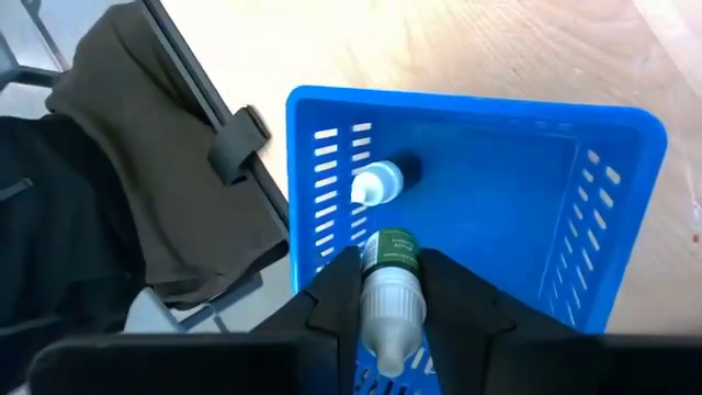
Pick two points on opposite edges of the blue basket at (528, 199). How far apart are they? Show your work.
Actual span ~ 11.2 cm
Opposite edges: (289, 197), (641, 222)
Span in pixels = sqrt((641 - 289)**2 + (222 - 197)**2) = 353 px
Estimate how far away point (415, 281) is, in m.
0.089
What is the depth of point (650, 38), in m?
0.118
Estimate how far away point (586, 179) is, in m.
0.132
